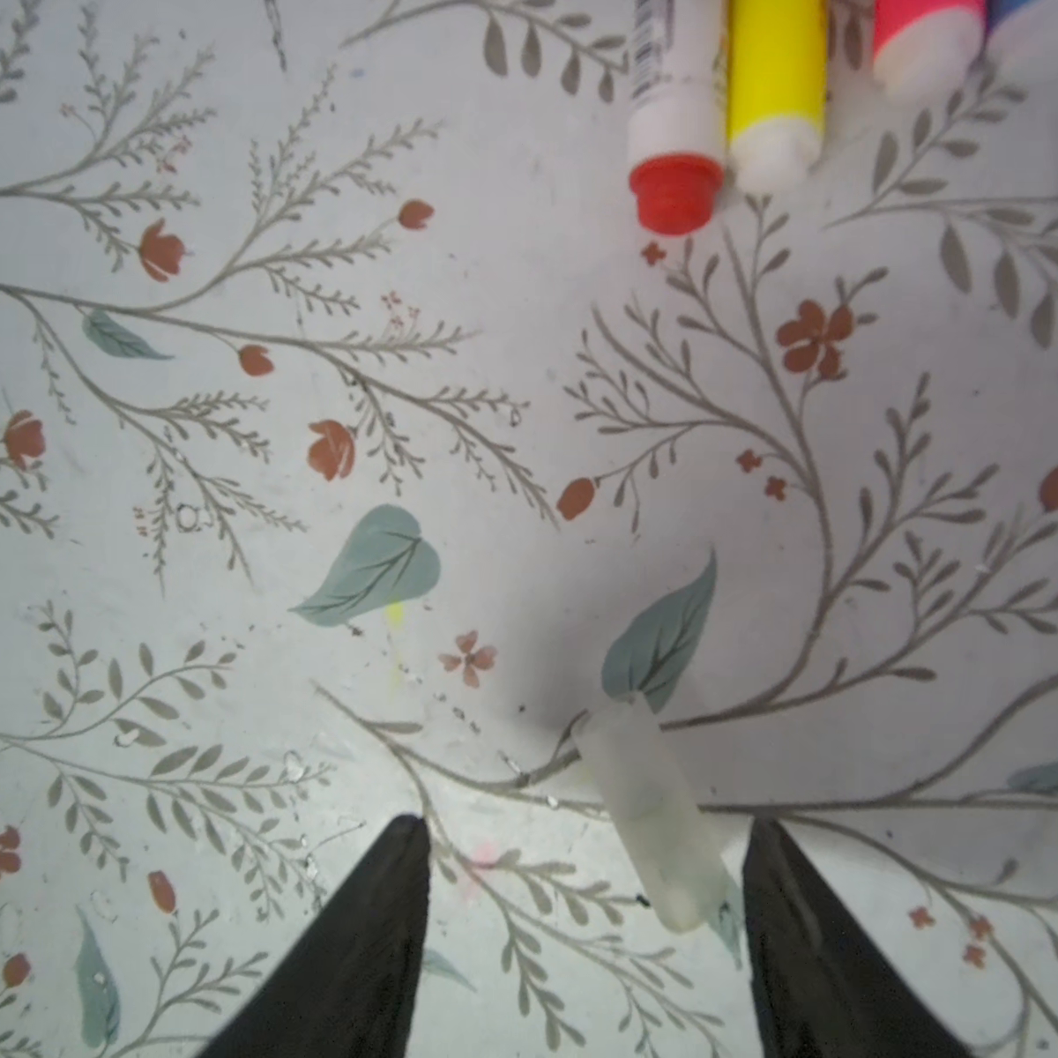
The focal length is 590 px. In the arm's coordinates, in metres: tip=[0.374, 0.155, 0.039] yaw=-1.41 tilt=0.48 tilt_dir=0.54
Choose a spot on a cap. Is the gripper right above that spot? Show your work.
Cap: at (676, 182)
Going straight down, the gripper lands at: (601, 784)
Gap right in the picture ~ 0.015 m
Gap up in the picture ~ 0.101 m
Picture right, in the arm's axes = (cos(yaw), sin(yaw)) = (cos(-1.41), sin(-1.41)) = (0.160, -0.987)
Picture up, in the arm's axes = (-sin(yaw), cos(yaw)) = (0.987, 0.160)
Move = gap right * picture right + gap up * picture up = 0.015 * (0.160, -0.987) + 0.101 * (0.987, 0.160) = (0.102, 0.001) m
New position = tip + move = (0.374, 0.155) + (0.102, 0.001) = (0.476, 0.156) m
Length of the move = sqrt(0.102**2 + 0.001**2) = 0.102 m
Lined up (within 0.02 m)? 0.102 >= 0.02, so no
